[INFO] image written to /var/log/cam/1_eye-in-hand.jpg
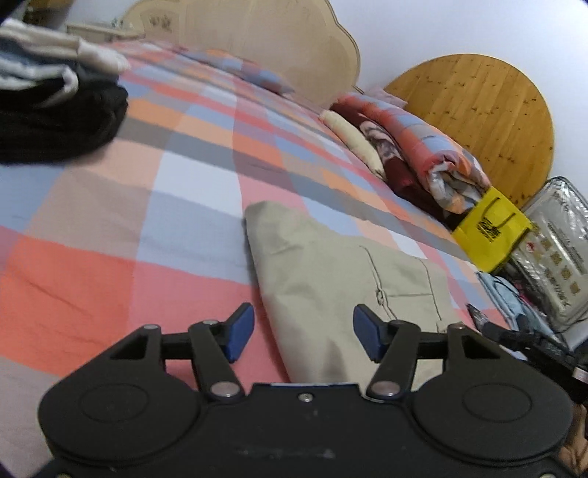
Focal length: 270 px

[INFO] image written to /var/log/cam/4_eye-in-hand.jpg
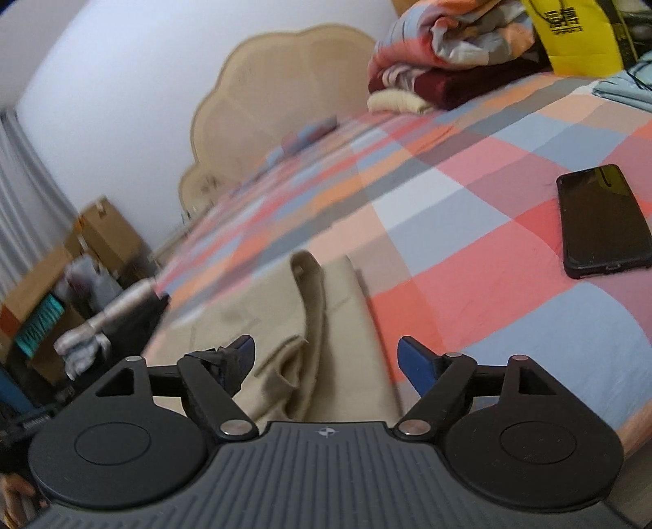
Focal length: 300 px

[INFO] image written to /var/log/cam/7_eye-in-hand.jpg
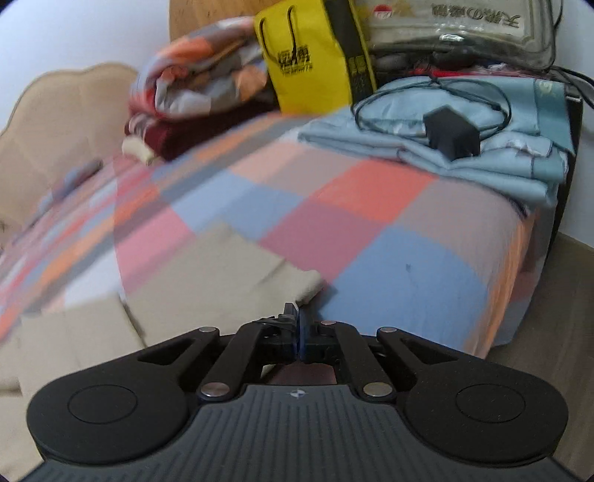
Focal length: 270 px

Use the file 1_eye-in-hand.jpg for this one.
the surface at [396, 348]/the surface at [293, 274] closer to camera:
the surface at [396, 348]
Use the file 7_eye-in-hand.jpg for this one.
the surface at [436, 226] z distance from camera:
8 inches
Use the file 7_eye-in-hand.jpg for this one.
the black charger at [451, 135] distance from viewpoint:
9 inches
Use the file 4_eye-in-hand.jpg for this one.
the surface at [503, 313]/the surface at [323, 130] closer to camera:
the surface at [503, 313]
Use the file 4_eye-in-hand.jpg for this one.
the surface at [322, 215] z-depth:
20 inches
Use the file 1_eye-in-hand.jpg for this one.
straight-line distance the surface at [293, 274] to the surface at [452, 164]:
33 inches
